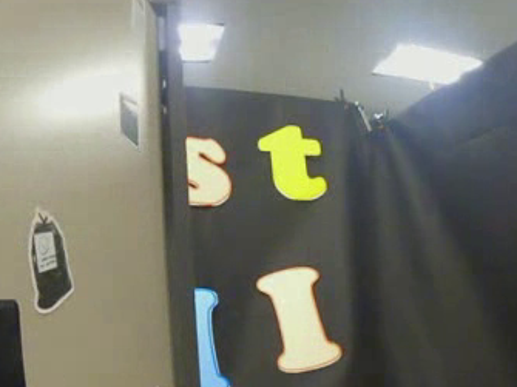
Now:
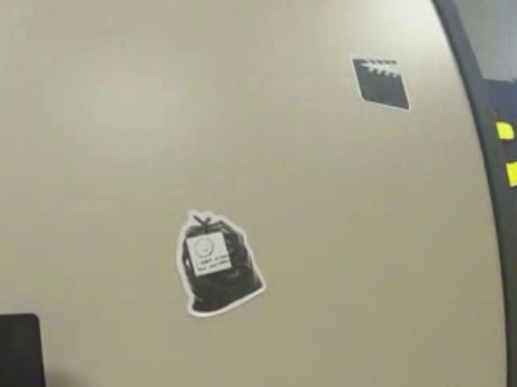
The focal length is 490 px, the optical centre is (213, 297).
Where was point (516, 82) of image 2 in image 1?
[336, 101]
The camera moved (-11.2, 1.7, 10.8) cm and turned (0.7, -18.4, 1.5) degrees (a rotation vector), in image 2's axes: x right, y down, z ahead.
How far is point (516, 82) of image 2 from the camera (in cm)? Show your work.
Same point in image 1: (336, 101)
Lens distortion: too large to triangulate
Estimated depth ≈ 113.0 cm
